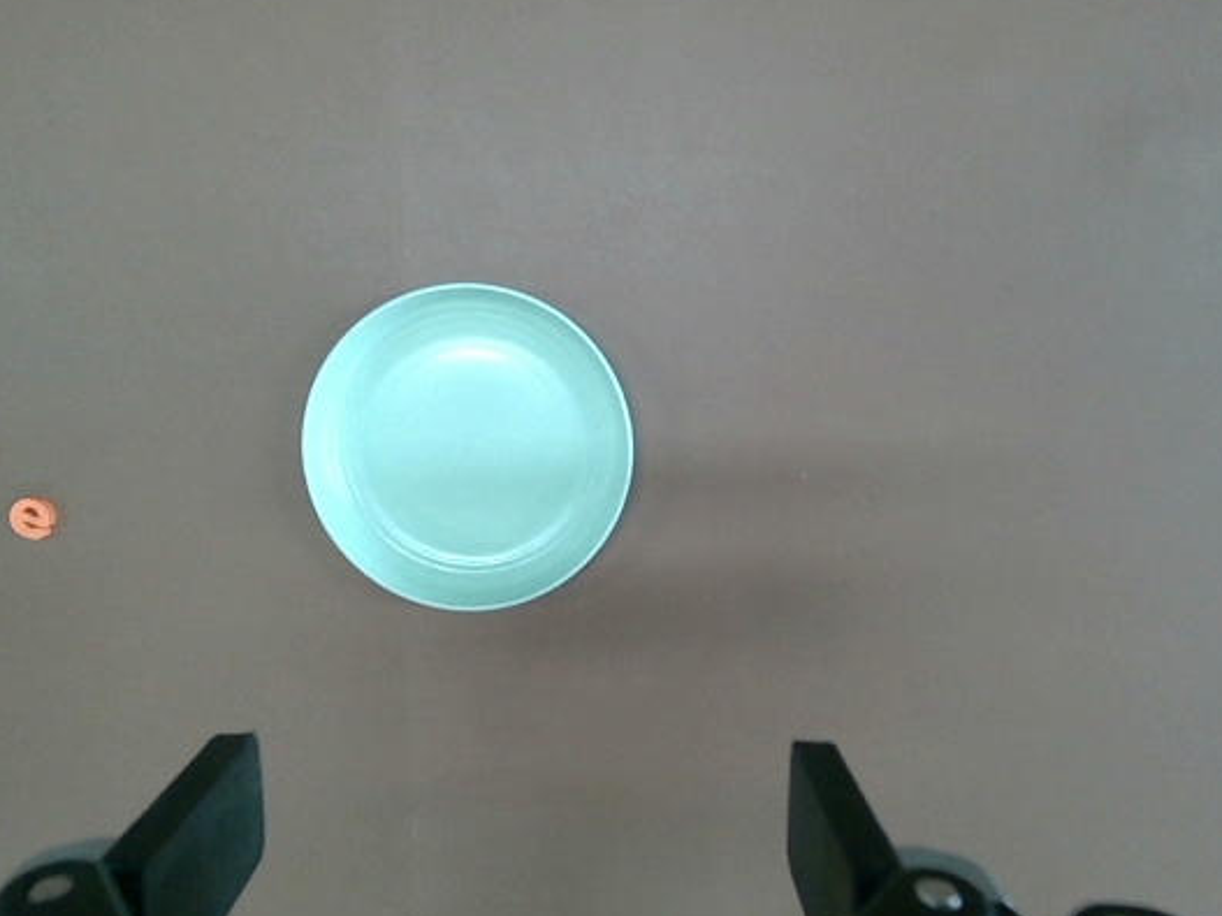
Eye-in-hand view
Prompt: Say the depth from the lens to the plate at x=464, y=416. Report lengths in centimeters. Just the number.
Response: 55.7

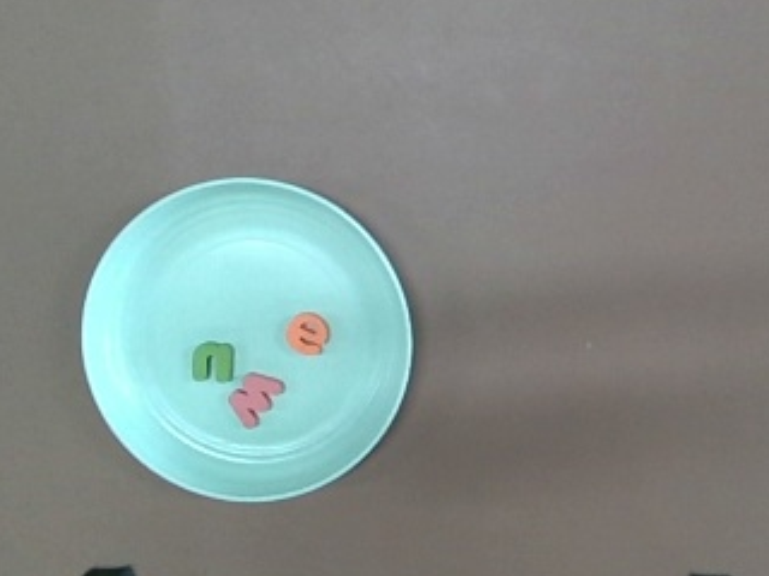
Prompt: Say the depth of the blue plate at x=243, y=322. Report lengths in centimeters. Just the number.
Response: 58.0

